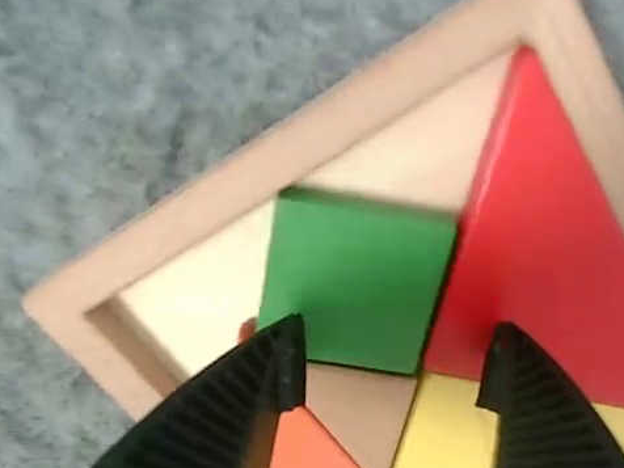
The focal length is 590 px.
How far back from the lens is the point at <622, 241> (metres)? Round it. 0.11 metres
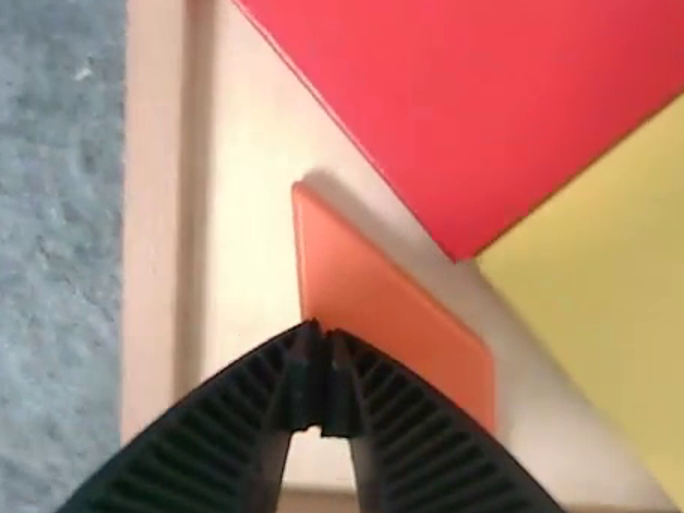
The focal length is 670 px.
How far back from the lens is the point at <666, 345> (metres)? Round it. 0.12 metres
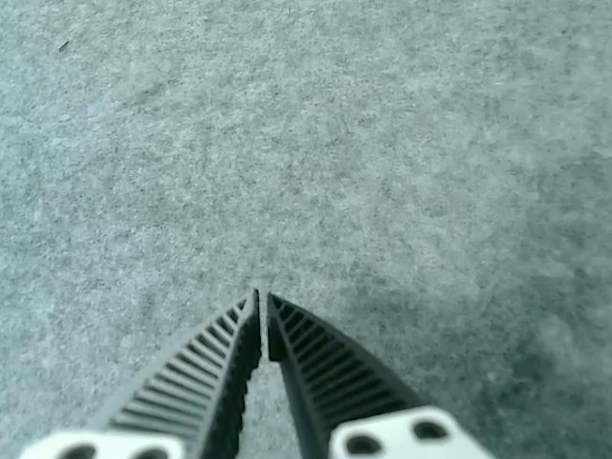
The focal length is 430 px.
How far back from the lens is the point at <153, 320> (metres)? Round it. 0.19 metres
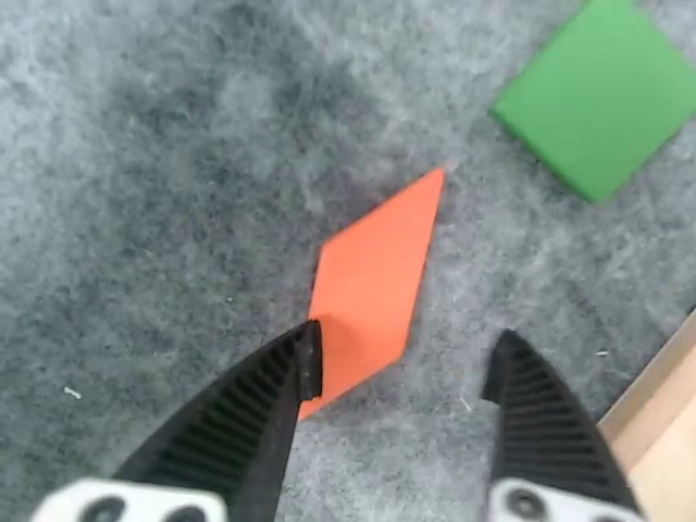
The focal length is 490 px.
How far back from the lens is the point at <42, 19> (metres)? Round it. 0.12 metres
